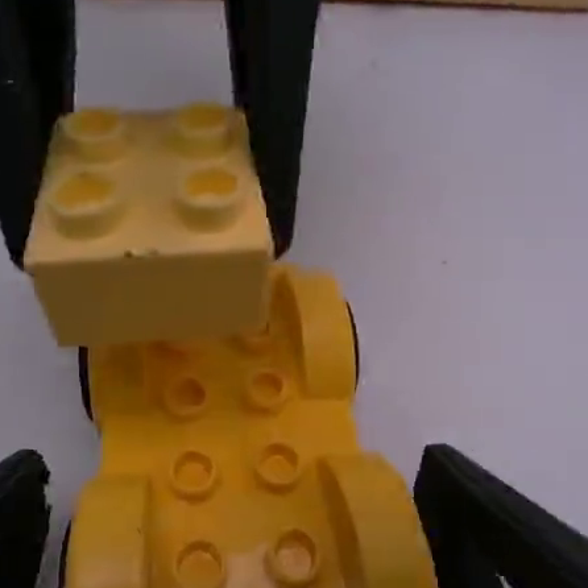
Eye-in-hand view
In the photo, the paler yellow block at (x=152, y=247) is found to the left of the gripper.
